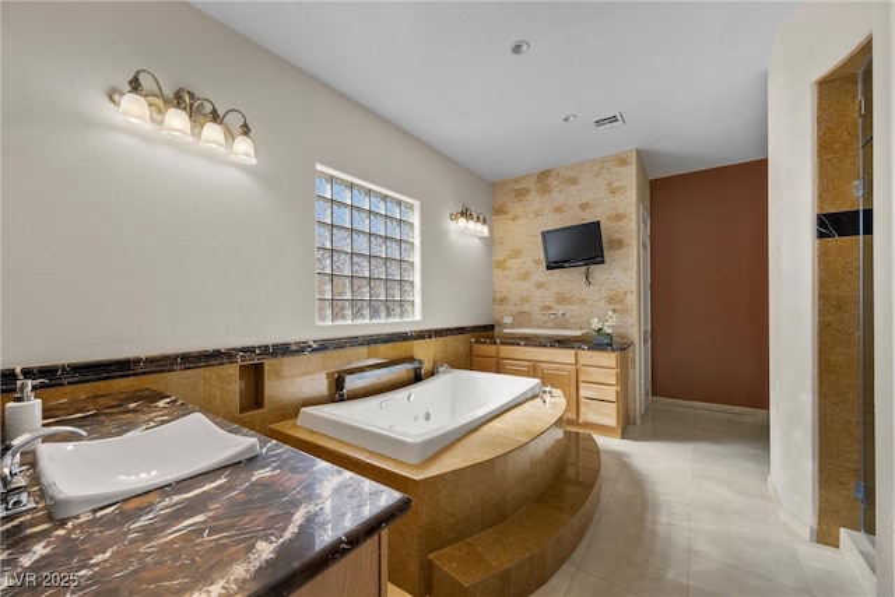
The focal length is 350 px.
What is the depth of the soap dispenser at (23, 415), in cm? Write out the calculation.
Endpoints: (20, 379), (18, 437)
Real span ≈ 18.4 cm
Span in pixels = √((20 - 18)² + (437 - 379)²) = 58 px
Depth = focal length · real span / span in pixels = 350 · 18.4 / 58 = 111.0 cm
